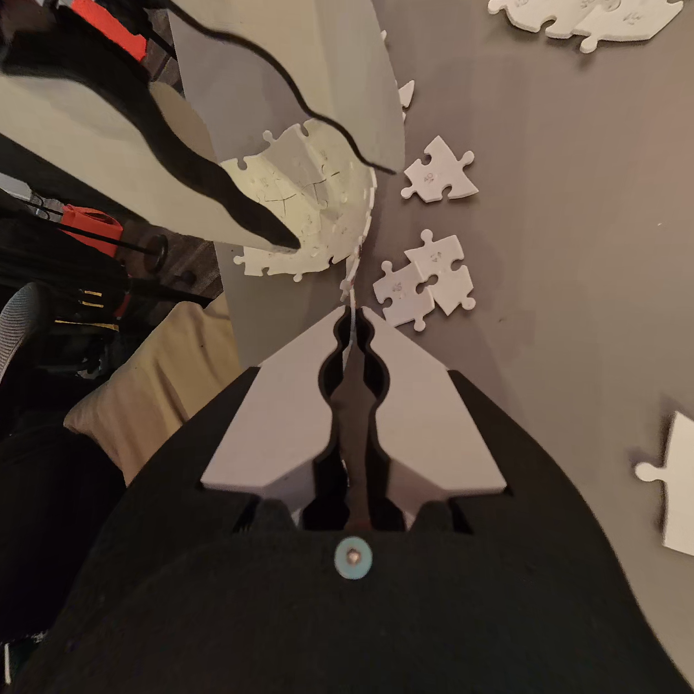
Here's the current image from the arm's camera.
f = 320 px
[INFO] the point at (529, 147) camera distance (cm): 13.3
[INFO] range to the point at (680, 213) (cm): 10.3
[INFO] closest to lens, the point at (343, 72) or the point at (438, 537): point at (438, 537)
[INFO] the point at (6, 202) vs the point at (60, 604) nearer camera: point at (60, 604)
